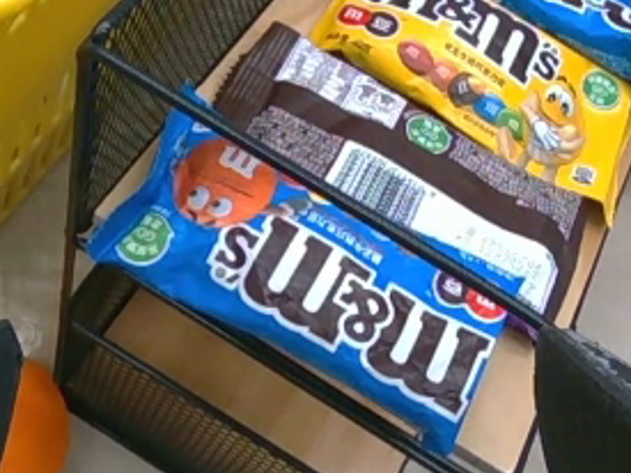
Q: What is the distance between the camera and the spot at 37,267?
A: around 429 millimetres
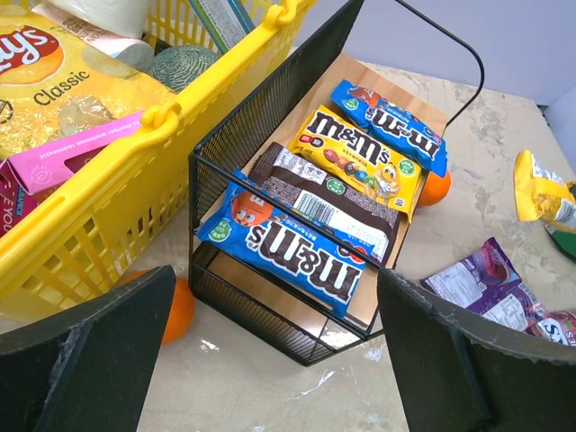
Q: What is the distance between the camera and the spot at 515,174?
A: around 309 millimetres
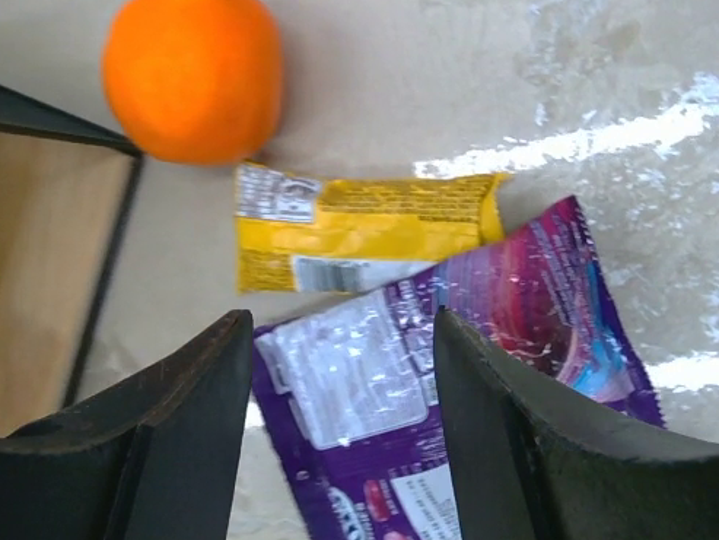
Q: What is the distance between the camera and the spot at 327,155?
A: around 263 millimetres
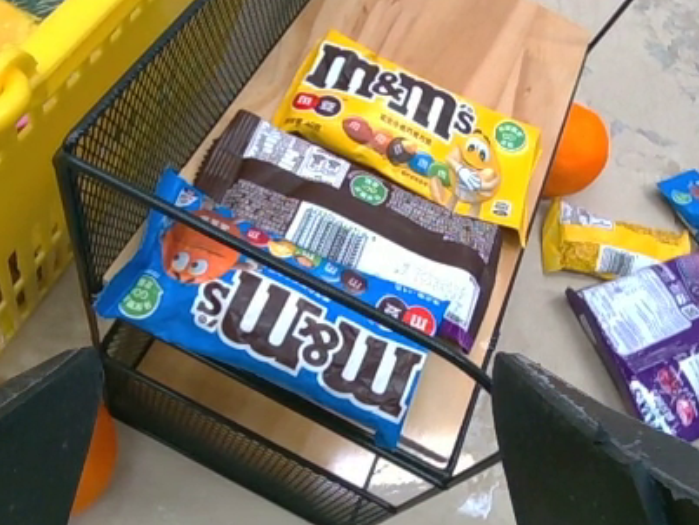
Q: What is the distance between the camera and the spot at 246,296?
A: around 241 millimetres
